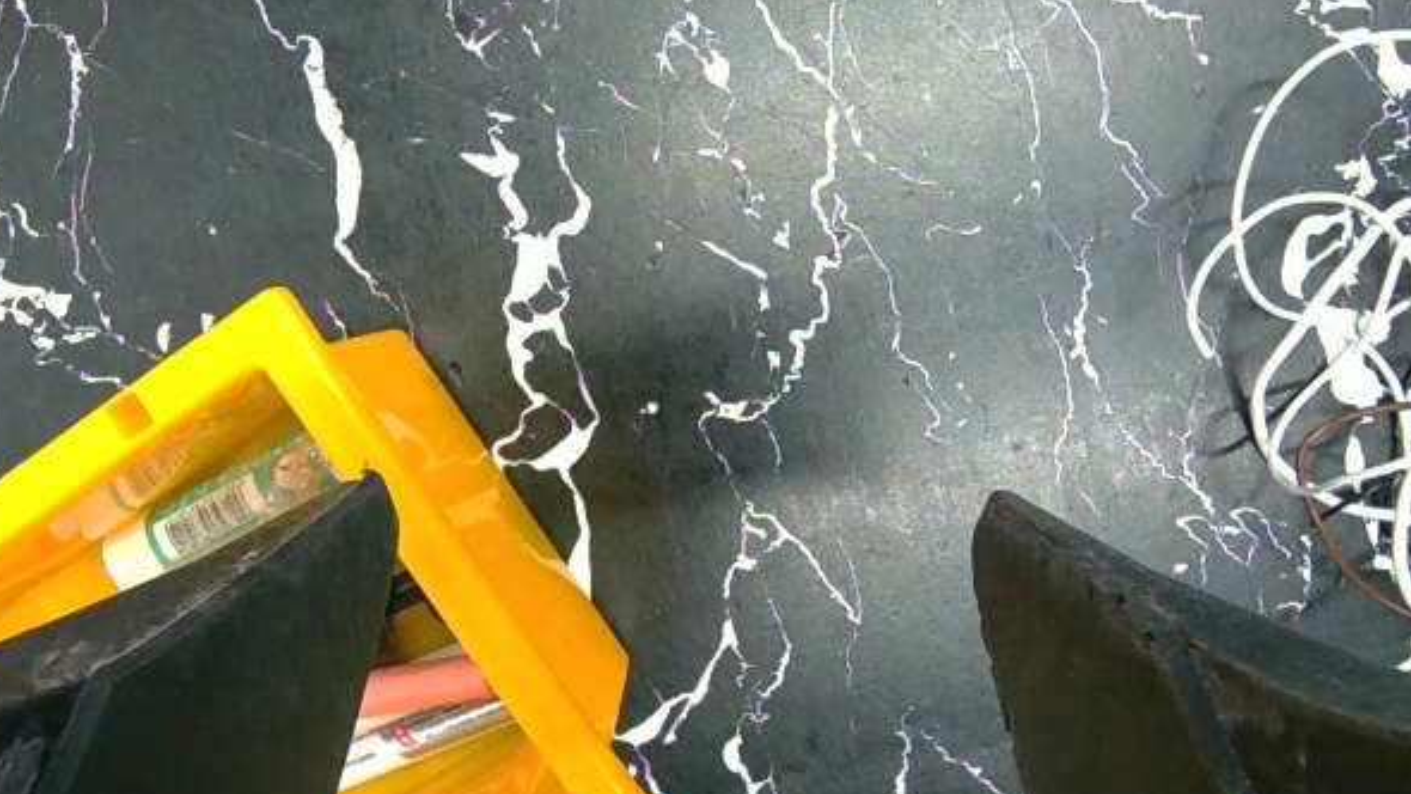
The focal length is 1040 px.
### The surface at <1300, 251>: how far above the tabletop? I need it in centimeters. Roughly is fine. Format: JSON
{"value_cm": 0}

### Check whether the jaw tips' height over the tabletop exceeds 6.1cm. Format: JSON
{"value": true}

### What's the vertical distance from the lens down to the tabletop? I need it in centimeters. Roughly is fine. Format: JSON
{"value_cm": 25}

